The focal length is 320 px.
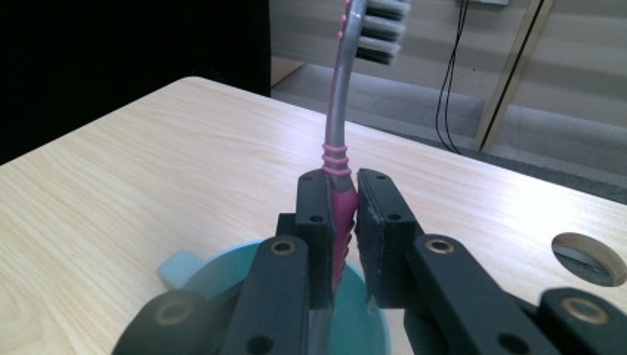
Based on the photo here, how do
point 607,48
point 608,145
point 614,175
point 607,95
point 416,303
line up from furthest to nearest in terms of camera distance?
point 608,145
point 614,175
point 607,95
point 607,48
point 416,303

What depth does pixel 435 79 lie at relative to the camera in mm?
1341

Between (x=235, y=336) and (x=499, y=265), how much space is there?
0.858 ft

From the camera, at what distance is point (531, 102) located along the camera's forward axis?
123.2cm

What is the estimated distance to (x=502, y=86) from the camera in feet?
4.073

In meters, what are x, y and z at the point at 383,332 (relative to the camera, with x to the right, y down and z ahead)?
(0.025, 0.055, 0.113)

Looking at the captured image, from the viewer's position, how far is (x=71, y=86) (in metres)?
0.894

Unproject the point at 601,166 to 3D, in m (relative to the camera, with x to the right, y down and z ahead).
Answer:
(1.193, -0.044, 1.321)

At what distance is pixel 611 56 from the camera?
41.04 inches

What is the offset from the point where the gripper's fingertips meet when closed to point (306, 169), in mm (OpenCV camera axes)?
(-15, -15, 231)

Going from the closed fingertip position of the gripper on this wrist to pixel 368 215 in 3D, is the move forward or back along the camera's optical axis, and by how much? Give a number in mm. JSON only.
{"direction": "back", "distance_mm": 25}

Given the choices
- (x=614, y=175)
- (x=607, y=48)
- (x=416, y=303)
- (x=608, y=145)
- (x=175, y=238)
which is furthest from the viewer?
(x=608, y=145)

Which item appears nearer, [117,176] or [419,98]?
[117,176]

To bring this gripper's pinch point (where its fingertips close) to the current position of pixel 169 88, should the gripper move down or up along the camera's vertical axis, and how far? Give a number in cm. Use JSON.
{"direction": "up", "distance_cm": 14.4}

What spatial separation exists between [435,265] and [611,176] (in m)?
1.690

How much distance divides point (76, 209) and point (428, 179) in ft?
1.135

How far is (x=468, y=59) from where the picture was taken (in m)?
1.239

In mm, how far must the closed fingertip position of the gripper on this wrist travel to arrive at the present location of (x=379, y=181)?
19

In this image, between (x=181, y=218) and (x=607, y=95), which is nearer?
(x=181, y=218)

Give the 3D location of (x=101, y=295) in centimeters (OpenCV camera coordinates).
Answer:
(-15.8, 8.8, 23.7)

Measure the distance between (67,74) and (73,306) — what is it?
89.8cm

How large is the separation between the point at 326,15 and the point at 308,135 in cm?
120.3

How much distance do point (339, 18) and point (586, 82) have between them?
37.34 inches

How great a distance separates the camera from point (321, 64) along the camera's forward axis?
1553 millimetres

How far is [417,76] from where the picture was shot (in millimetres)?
1371

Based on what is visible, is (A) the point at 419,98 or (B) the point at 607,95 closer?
(B) the point at 607,95

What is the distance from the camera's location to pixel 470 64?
1244 millimetres
